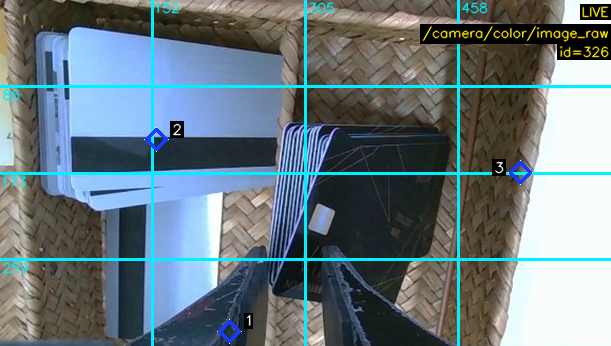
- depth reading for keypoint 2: 0.169 m
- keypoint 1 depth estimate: 0.079 m
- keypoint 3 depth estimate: 0.153 m
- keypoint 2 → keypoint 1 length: 0.107 m
